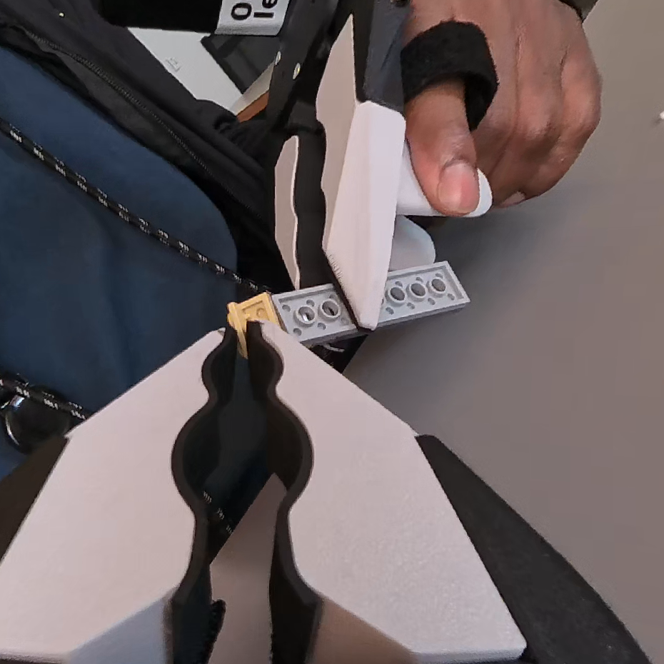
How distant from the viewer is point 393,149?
17.8 cm

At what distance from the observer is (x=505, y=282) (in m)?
0.28

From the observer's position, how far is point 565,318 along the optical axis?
0.24 meters

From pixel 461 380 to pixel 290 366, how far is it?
0.14 m

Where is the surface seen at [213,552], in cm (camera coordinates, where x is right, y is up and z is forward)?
(-5.7, -10.6, 26.0)

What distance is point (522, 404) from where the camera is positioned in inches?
8.49

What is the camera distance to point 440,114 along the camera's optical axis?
191 mm

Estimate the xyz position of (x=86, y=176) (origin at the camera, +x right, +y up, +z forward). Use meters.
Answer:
(-0.128, 0.079, 0.288)

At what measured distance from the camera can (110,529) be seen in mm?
73

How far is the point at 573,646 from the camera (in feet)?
0.22

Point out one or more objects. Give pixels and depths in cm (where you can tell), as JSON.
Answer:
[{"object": "small tan brick", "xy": [250, 313]}, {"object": "grey plate", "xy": [319, 310], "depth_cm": 16.5}]

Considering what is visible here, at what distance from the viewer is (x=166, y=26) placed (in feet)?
0.77
